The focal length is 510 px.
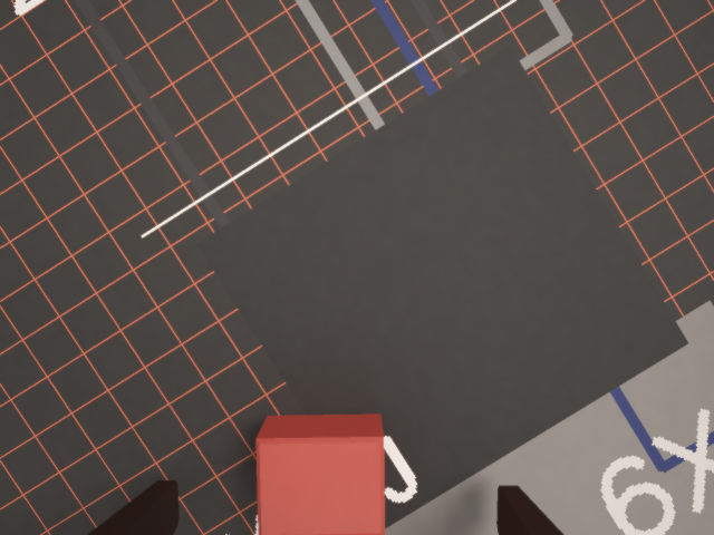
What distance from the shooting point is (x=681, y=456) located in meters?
0.159

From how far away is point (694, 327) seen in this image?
0.157 metres

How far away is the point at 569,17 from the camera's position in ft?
0.501

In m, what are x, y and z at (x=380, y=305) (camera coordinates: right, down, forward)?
(0.007, 0.012, 0.157)

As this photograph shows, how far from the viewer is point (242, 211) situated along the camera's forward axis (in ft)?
0.509

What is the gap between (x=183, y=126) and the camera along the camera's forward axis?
0.154 meters

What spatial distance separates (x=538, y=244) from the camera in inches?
6.14

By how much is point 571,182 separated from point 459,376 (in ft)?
0.226

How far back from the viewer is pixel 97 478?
159 mm

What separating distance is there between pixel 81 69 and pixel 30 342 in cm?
8.5

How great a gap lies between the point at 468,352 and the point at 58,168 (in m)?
0.137

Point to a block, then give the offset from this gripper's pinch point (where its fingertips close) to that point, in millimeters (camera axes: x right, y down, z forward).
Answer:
(320, 475), offset (-4, -13, -12)

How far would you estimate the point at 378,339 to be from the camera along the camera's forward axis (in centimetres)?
15.7

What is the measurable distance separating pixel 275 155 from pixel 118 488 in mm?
115

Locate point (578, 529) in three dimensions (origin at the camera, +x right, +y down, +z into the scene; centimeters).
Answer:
(7.0, 8.3, 16.0)
